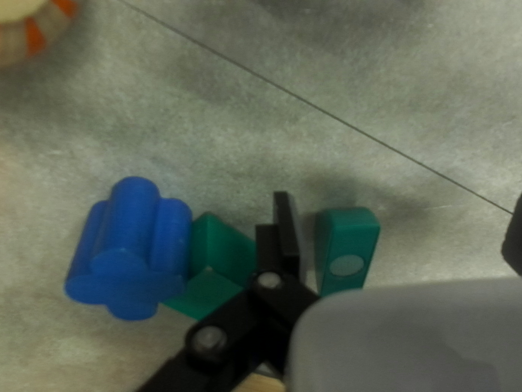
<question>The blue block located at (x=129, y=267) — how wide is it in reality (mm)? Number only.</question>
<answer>46</answer>
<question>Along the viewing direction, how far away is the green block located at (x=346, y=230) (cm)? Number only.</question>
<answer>16.0</answer>
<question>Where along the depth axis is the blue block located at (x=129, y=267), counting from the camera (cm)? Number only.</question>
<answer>14.3</answer>
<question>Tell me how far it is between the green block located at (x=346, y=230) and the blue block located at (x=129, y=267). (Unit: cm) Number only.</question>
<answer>8.6</answer>
